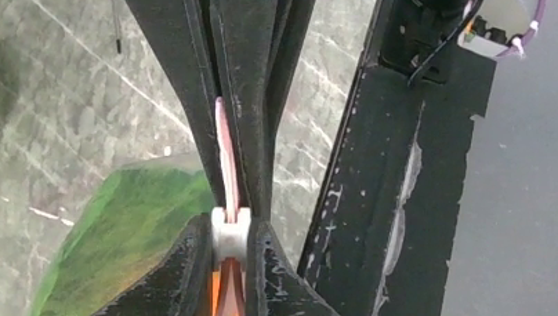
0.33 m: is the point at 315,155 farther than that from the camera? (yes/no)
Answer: Yes
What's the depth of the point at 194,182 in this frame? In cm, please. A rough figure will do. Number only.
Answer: 49
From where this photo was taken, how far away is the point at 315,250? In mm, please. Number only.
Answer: 494
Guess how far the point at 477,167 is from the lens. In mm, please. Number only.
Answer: 547
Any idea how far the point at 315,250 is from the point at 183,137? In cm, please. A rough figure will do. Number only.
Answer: 15
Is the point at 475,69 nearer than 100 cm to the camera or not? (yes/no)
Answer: Yes
